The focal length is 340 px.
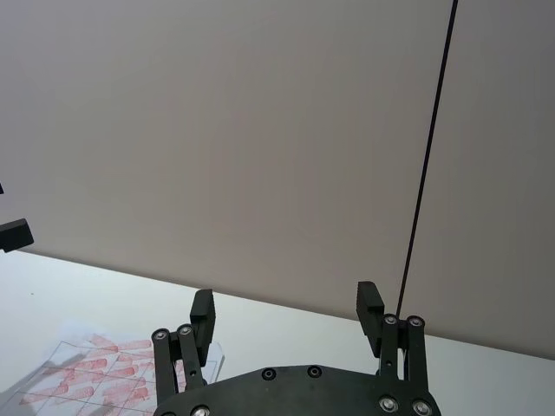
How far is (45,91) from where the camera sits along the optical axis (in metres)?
0.51

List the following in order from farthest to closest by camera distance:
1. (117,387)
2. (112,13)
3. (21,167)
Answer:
(21,167)
(112,13)
(117,387)

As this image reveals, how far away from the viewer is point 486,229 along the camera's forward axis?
41.0 cm

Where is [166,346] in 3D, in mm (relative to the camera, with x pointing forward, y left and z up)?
(133, 44, -54)

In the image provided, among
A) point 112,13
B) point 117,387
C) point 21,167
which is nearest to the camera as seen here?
point 117,387

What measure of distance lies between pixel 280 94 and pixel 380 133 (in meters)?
0.13

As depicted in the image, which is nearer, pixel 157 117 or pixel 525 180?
pixel 525 180

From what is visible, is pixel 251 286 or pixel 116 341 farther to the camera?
pixel 251 286

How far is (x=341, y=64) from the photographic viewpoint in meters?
0.41

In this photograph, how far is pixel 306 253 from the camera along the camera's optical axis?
478 mm

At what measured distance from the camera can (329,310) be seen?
49.0cm

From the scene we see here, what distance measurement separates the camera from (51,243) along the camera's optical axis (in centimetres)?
59.6

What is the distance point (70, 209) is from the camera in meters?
0.57

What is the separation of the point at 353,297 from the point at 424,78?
11.60 inches

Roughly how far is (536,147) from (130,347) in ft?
1.68

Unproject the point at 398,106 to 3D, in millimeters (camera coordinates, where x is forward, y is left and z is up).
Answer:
(401, -141, 121)

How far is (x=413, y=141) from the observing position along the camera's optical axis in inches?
16.01

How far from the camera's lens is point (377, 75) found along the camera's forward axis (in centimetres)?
39.9

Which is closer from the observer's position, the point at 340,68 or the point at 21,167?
the point at 340,68

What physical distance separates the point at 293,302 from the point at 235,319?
3.93 inches

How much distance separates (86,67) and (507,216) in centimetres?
59.1

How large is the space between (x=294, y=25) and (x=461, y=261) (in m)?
0.36

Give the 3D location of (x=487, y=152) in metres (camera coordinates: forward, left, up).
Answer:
(0.389, -0.240, 0.064)
